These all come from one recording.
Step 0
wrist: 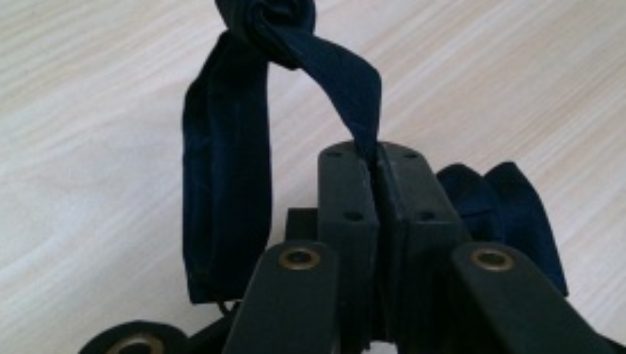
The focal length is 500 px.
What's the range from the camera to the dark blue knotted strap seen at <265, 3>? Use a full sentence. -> In camera coordinates, the dark blue knotted strap seen at <265, 3> has a depth of 4.3 inches.
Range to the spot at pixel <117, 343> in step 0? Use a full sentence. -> Measured from the camera, the spot at pixel <117, 343> in step 0 is 2.5 inches away.
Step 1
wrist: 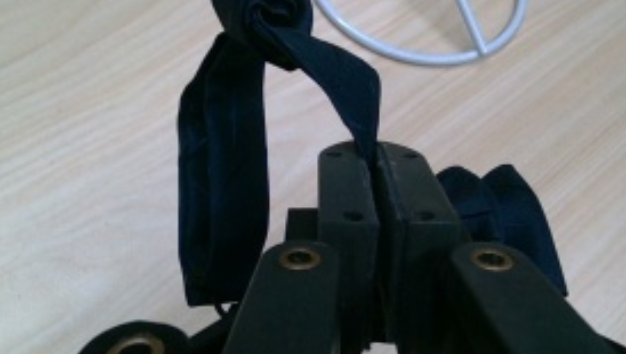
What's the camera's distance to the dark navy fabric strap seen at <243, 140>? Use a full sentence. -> In this image, the depth of the dark navy fabric strap seen at <243, 140> is roughly 5.1 inches.
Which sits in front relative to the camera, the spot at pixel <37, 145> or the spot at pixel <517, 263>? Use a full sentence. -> Between the spot at pixel <37, 145> and the spot at pixel <517, 263>, the lens is nearest to the spot at pixel <517, 263>.
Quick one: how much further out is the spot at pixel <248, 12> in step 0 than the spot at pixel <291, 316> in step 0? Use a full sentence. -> The distance from the camera to the spot at pixel <248, 12> in step 0 minus the distance to the spot at pixel <291, 316> in step 0 comes out to 1.7 inches.
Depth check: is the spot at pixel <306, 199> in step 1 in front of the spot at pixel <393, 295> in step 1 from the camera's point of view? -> No.
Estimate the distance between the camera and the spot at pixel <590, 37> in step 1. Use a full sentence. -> The spot at pixel <590, 37> in step 1 has a depth from the camera of 11.8 inches.
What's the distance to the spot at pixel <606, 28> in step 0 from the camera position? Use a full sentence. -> The spot at pixel <606, 28> in step 0 sits 9.5 inches from the camera.
